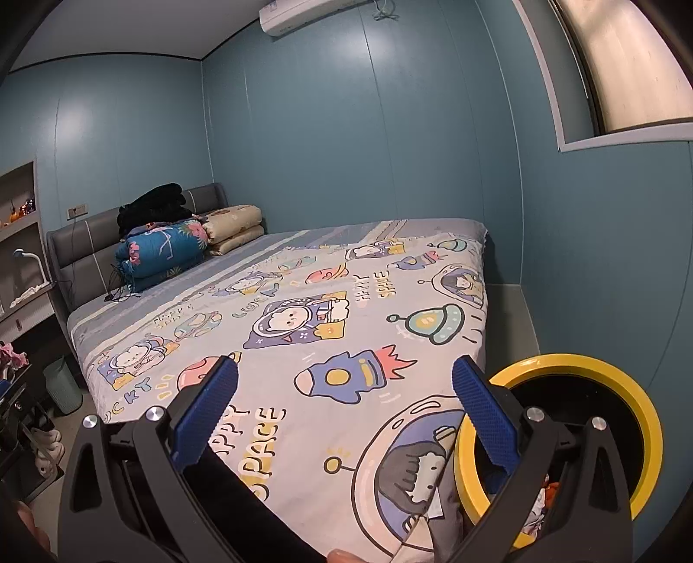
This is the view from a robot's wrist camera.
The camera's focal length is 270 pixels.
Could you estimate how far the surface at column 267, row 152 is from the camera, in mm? 2025 millimetres.
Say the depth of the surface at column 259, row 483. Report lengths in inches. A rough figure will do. 10 inches.
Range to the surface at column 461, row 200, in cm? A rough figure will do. 155 centimetres.
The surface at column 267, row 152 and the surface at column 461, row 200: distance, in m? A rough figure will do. 1.60 metres.
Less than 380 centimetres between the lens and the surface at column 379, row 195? Yep.
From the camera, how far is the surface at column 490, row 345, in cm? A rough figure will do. 110 centimetres.
